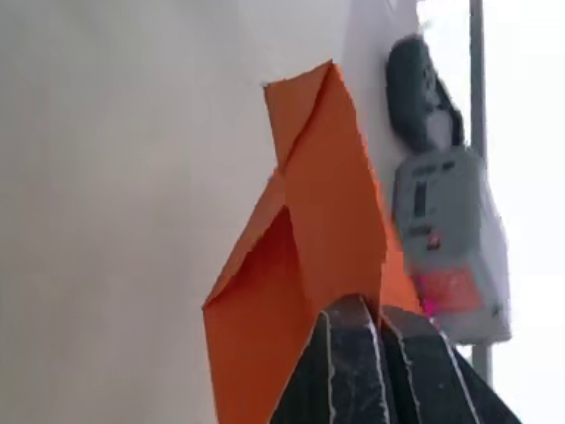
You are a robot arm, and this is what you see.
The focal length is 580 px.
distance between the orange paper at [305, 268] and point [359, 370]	5.2 centimeters
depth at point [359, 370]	6.8 centimeters
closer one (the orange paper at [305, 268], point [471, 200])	the orange paper at [305, 268]
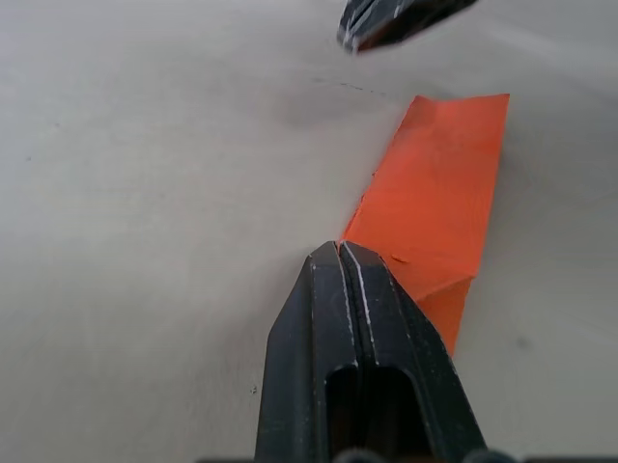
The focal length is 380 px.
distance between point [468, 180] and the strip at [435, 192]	1.3 centimeters
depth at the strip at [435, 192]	11.7 centimeters
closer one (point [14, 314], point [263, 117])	point [14, 314]
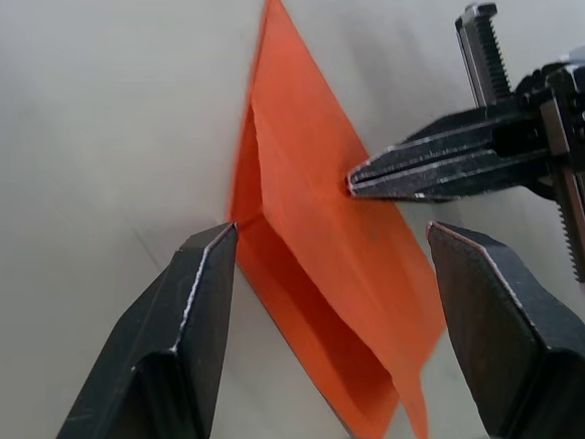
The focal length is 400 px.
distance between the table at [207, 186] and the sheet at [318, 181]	3.9 centimeters
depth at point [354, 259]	13.6 centimeters
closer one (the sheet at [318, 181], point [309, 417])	point [309, 417]
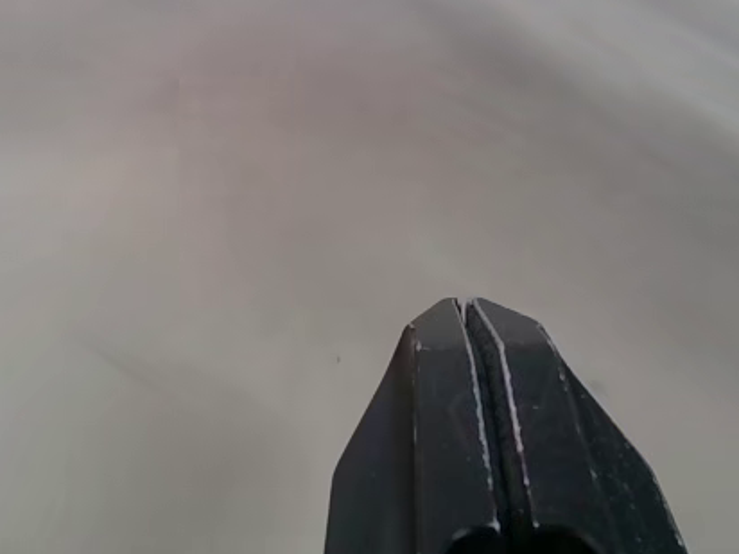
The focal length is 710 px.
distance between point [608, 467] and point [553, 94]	24.3 centimeters
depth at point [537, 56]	30.0 centimeters
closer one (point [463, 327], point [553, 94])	point [463, 327]
